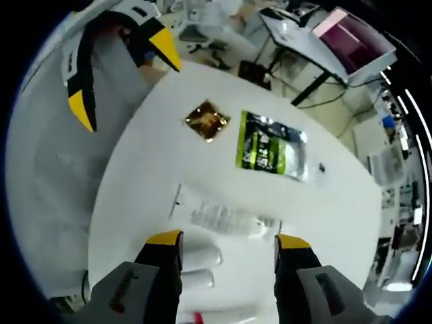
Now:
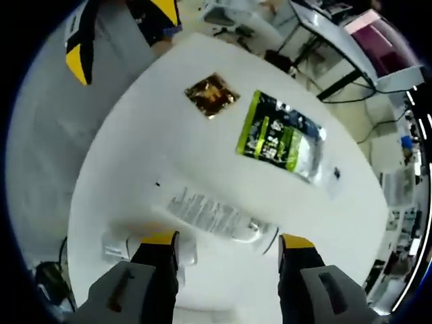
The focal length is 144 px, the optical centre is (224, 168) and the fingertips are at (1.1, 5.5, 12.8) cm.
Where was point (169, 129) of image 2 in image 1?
[176, 155]
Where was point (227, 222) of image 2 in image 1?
[240, 224]
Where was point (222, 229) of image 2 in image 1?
[238, 230]
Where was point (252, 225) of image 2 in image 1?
[259, 223]
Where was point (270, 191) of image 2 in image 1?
[268, 193]
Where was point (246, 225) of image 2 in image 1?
[255, 224]
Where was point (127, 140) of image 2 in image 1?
[139, 168]
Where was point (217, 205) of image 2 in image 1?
[230, 212]
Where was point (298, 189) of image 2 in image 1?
[291, 188]
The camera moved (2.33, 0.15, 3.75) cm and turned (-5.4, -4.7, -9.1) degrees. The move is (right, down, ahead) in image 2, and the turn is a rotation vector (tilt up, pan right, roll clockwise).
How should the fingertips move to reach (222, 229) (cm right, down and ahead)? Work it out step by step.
Match in image 1: (238, 230)
Lens distortion: small
Without the rotation = (238, 230) rotated by (5.4, 4.7, 9.1) degrees = (241, 217)
Disparity in x = 241 - 222 = 19 px
Pixels from centre = 241 - 224 = 17 px
Depth = (focal length × move right - pixels from centre × move ahead) / disparity = (144 × 2.33 - 17 × 3.75) / 19 = (335.52 - 63.75) / 19 = 271.77 / 19 = 14.3 cm
Right of the camera ≈ -0.3 cm
Down from the camera ≈ 6.4 cm
From the fingertips = (right, down, depth) - fingertips = (-0.3, 6.4, 14.3) - (1.1, 5.5, 12.8) = (-1.4, 0.9, 1.5) cm
Would closing now pinch that exact spot? no
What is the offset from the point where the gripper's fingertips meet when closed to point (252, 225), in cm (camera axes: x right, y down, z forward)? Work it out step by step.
Match in image 1: (259, 223)
Lens distortion: too large to triangulate
Estimated depth ≈ 15.0 cm
Right of the camera ≈ 3.1 cm
Down from the camera ≈ 6.3 cm
From the fingertips = (right, down, depth) - fingertips = (3.1, 6.3, 15.0) - (1.1, 5.5, 12.8) = (2.0, 0.8, 2.2) cm
Would closing now pinch that exact spot? no
